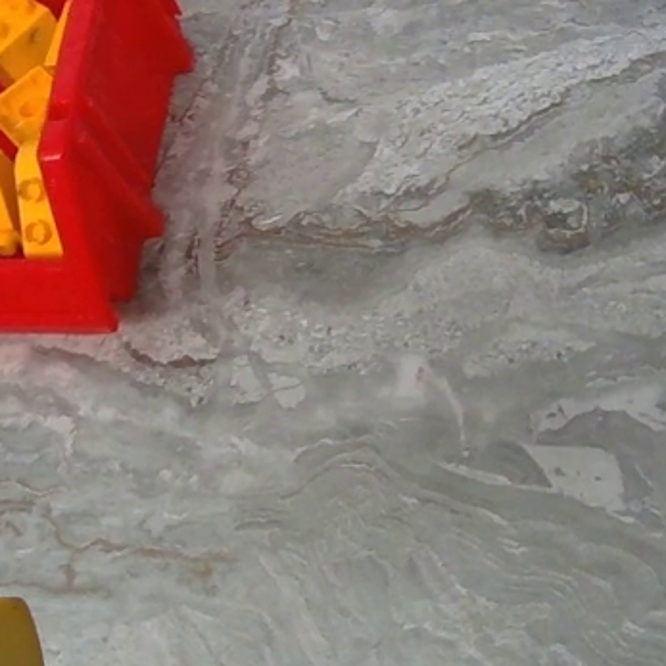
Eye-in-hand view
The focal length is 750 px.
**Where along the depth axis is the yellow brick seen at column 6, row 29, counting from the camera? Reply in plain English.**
Its depth is about 320 millimeters.

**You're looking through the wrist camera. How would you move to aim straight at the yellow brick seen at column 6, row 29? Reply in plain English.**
170 millimeters left and 59 millimeters up in the gripper's own frame.

